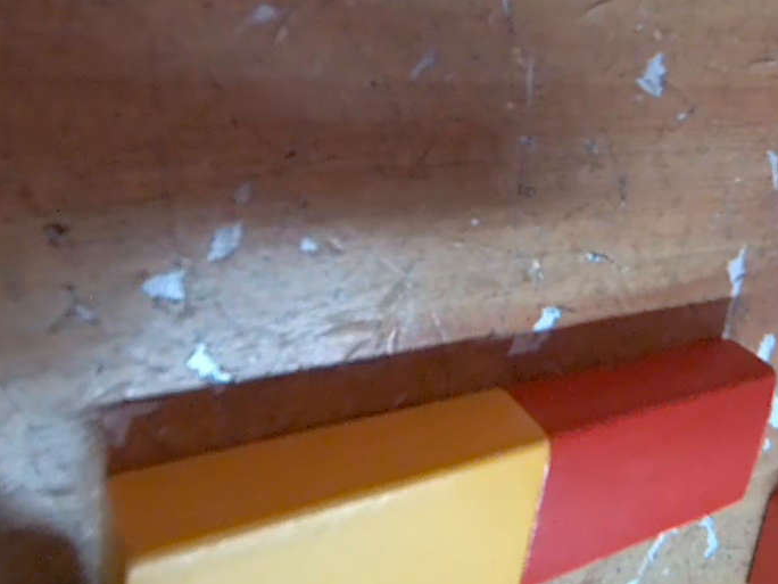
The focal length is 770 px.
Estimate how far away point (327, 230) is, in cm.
10.0
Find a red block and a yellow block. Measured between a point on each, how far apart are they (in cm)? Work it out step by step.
Red block: at (653, 428), depth ≈ 13.2 cm
Yellow block: at (297, 551), depth ≈ 9.5 cm
Gap in the image plane ≈ 5.3 cm
Depth gap = 13.2 − 9.5 = 3.7 cm
Total distance = √(gap in the image plane² + depth gap²) = √(5.3² + 3.7²) = 6.5 cm
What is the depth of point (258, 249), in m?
0.095
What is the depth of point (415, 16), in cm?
9.7
